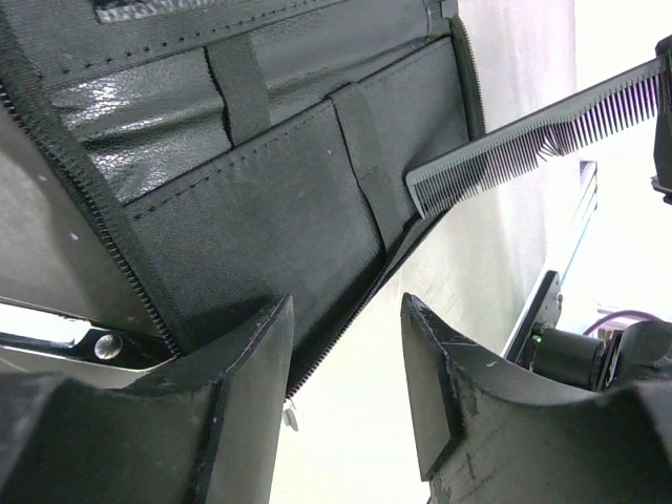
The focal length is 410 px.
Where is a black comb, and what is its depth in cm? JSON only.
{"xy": [626, 100], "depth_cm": 20.5}
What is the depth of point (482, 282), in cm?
32.5
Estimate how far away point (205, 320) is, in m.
0.13
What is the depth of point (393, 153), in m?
0.20
